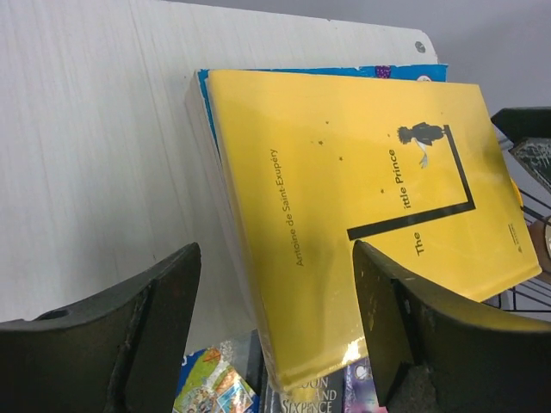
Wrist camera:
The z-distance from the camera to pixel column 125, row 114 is 6.8 inches.
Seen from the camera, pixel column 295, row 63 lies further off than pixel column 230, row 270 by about 2.3 inches.
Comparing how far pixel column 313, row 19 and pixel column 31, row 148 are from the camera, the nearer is pixel column 31, row 148.
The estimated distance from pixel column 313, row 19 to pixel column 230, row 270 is 7.8 inches.
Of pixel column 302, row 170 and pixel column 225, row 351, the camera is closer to pixel column 302, row 170.
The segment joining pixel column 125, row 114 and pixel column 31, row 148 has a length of 1.8 inches.
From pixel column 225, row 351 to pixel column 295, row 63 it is 16.5 inches.
